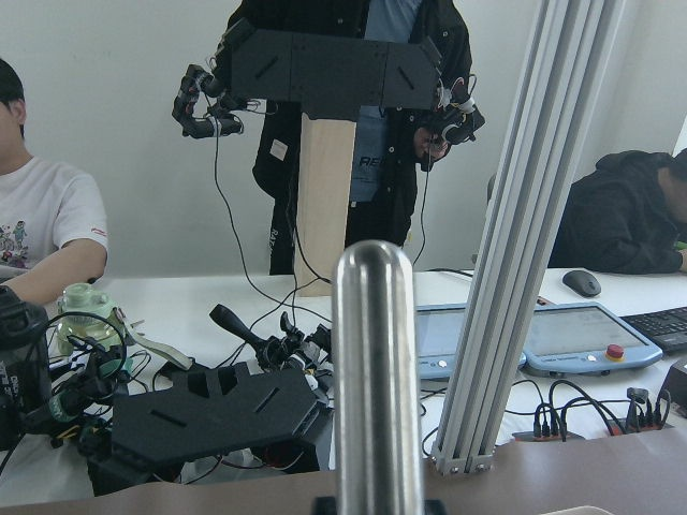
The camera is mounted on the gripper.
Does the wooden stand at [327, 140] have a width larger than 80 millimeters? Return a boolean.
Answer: true
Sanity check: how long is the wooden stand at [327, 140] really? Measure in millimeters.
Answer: 340 millimeters
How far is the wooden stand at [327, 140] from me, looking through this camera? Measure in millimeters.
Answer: 1008 millimeters
